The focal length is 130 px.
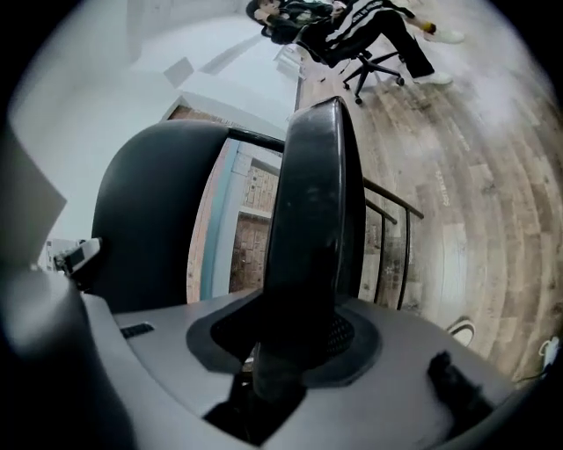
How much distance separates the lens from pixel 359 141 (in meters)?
0.80

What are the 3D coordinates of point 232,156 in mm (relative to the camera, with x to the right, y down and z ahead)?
(-151, -193, 346)

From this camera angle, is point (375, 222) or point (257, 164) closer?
point (257, 164)

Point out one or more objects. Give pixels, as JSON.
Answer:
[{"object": "backrest", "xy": [145, 220]}]

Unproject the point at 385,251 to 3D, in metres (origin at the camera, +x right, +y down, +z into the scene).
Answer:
(0.511, 0.144, 0.573)

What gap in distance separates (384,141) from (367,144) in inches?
5.06

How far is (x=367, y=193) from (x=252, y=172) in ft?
2.20

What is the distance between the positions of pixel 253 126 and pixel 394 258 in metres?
1.69

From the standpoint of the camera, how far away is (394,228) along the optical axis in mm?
554

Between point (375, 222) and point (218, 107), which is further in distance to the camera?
point (218, 107)

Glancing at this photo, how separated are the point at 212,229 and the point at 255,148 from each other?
29.4 centimetres

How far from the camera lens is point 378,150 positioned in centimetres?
66.9

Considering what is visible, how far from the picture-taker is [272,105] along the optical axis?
4.083ft

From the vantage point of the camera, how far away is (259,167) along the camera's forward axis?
0.44 meters

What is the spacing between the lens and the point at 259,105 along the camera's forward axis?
115.1 centimetres

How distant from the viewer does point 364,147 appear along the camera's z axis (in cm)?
76.0

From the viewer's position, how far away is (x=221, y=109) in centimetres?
101.9
